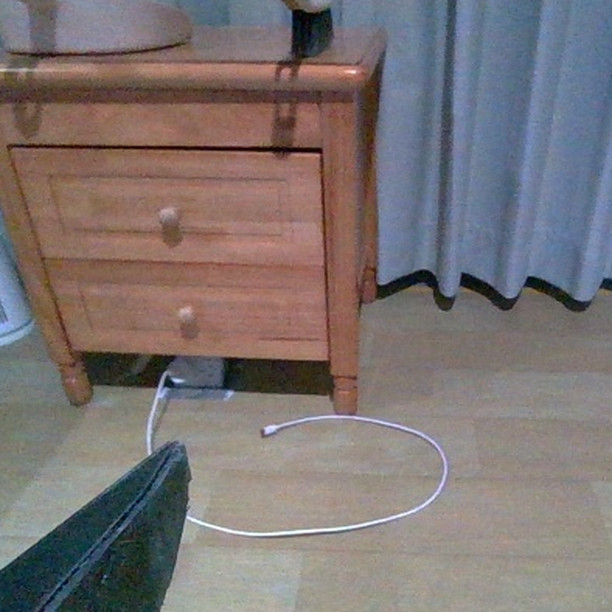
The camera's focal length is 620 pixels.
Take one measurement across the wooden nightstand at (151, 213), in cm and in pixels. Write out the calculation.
True span: about 54.2 cm
Endpoints: (2, 208), (374, 221)
Apparent span = sqrt((374 - 2)^2 + (221 - 208)^2) = 372 px
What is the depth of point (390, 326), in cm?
117.6
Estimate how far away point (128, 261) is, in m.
0.811
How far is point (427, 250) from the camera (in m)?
1.116
